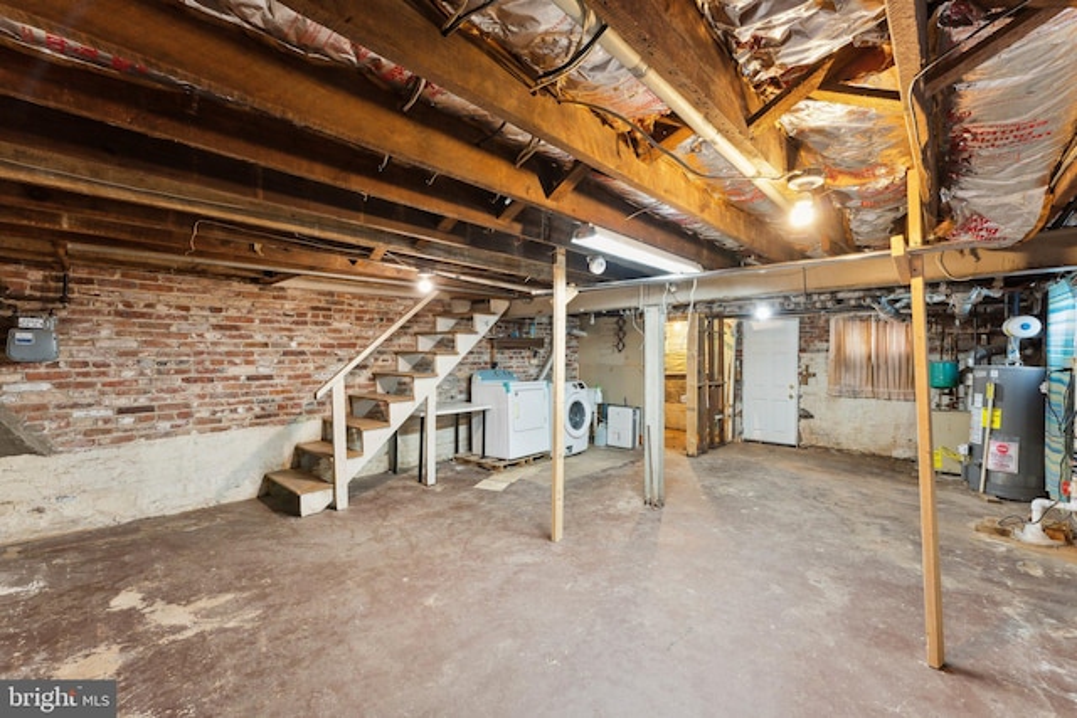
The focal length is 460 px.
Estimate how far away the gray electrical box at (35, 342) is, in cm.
304.7
